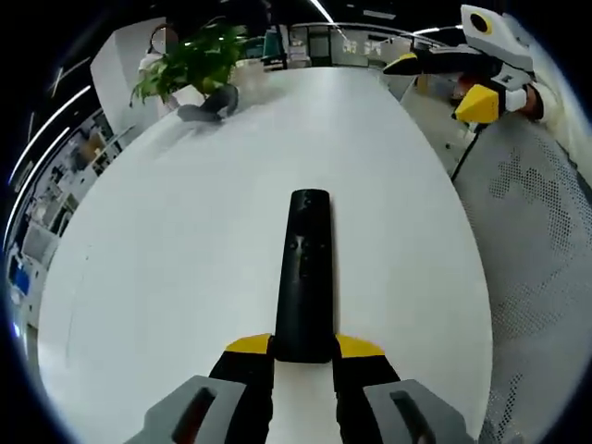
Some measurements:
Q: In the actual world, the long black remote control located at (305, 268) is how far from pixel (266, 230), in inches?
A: about 2.8 in
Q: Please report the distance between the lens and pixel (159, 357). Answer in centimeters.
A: about 11.5 cm
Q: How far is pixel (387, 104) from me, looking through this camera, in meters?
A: about 0.384 m
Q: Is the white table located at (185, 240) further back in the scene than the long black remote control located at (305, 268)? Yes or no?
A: yes
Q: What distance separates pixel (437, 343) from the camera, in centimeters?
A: about 11.0 cm
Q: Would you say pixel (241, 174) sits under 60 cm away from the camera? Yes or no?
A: yes
